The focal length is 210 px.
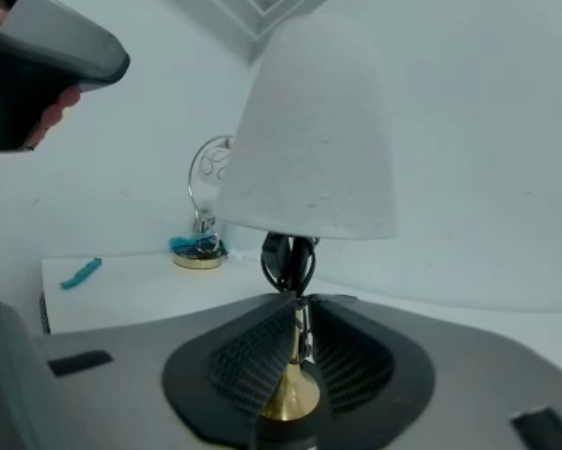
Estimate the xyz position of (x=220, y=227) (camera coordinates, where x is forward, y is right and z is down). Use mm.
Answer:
(818, -234, 14)

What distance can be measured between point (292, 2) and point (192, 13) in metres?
0.470

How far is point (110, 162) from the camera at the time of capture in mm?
502

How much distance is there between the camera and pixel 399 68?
488mm

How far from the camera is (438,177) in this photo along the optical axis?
0.467 m

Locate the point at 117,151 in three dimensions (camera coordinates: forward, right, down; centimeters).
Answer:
(51.3, -47.5, -19.2)

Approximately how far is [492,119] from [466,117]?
0.077 metres

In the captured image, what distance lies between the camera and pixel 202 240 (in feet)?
2.241

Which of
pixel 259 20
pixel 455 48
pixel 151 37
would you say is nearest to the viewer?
pixel 455 48

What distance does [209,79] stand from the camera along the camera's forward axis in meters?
0.737

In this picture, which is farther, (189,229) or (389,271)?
(189,229)

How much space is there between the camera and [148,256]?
0.612m

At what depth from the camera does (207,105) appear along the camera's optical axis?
75.4 cm

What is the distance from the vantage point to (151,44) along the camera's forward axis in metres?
0.516

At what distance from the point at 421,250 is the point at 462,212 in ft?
0.488

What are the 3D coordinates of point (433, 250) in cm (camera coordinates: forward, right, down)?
(48.6, 39.7, 7.9)

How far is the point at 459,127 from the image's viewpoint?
0.424m

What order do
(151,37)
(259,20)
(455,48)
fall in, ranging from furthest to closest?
(259,20) → (151,37) → (455,48)

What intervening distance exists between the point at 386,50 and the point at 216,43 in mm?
730

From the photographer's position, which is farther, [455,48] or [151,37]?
[151,37]

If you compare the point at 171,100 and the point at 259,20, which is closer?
the point at 171,100

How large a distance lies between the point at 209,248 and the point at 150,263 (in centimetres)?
17.8

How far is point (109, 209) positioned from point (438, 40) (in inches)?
44.20
